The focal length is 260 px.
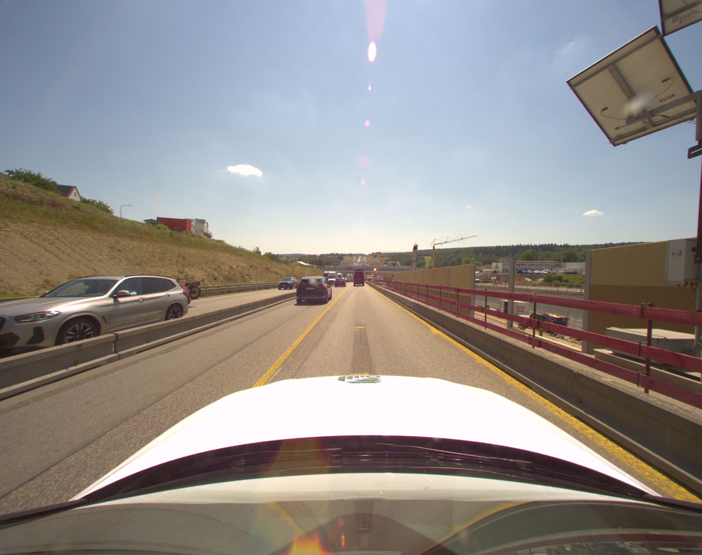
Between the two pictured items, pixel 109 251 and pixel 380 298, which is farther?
pixel 109 251

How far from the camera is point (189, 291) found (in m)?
9.30

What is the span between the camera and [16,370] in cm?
359

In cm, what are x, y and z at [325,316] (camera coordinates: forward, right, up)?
(1042, -121, -157)

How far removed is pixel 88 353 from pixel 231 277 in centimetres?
3567

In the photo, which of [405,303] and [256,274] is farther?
[256,274]

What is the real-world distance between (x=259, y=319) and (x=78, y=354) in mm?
5638

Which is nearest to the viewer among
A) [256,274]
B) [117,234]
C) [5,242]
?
[5,242]

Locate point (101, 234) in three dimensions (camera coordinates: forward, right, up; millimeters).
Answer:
(24798, -24049, 3841)

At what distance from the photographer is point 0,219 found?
57.7 ft

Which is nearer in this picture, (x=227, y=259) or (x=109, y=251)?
(x=109, y=251)

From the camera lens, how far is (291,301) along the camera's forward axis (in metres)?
17.1

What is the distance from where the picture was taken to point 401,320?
9.30m

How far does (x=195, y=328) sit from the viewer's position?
7.47 m

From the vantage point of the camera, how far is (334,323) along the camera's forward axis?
879 centimetres

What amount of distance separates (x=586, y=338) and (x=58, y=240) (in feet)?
99.2

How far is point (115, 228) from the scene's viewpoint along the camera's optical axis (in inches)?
1096

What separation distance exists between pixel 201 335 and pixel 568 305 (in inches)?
328

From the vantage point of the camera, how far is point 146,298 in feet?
24.1

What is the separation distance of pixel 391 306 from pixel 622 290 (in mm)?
8736

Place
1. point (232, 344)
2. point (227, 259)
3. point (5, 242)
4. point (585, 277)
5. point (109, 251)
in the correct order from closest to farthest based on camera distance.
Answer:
point (232, 344), point (585, 277), point (5, 242), point (109, 251), point (227, 259)

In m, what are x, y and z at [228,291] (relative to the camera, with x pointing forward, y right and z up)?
(26.16, -12.69, -1.59)

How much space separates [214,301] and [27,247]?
11.9 meters
